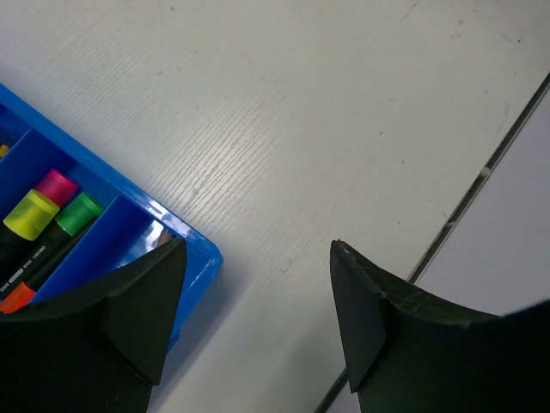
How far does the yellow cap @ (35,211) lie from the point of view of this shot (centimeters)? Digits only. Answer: 26
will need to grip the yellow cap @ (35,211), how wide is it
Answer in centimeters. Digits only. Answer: 4
